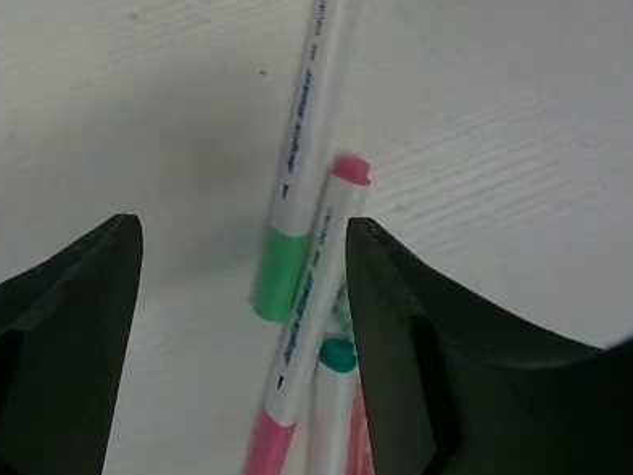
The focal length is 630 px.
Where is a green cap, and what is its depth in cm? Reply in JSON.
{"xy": [285, 251], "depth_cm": 20.7}
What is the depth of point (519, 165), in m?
0.212
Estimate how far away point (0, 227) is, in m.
0.205
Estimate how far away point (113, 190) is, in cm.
20.5
